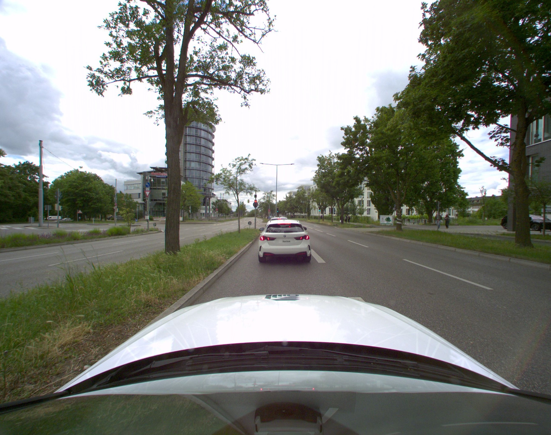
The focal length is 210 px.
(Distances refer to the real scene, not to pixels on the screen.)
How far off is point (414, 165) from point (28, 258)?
22013mm

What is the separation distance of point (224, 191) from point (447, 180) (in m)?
29.8

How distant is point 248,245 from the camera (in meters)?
10.6

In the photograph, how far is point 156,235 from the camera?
66.3 feet

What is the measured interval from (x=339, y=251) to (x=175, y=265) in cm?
657

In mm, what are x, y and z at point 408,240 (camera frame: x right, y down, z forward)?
(7475, 1364, 11899)

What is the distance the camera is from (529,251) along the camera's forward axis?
684 centimetres

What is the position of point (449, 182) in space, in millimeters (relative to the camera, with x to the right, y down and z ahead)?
(23967, -4699, 29064)

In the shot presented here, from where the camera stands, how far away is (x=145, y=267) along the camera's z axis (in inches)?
178

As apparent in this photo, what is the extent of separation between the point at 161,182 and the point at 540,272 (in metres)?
81.1

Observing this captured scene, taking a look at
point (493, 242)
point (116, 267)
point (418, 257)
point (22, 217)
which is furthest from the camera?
point (22, 217)

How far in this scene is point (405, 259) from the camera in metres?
7.20

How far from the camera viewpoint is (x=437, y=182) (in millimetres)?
28308

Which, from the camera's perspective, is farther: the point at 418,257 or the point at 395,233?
the point at 395,233

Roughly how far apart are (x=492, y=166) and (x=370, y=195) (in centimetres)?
2543

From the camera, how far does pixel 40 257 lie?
8683 mm

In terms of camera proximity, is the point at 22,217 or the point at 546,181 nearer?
the point at 546,181

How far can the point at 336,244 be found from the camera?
11.4m

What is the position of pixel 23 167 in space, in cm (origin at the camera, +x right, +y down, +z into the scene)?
(-7065, -1343, 5694)

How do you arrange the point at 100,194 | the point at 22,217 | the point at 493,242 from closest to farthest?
the point at 493,242
the point at 100,194
the point at 22,217

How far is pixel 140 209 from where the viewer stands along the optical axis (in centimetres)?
7779

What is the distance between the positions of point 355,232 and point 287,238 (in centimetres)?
1415
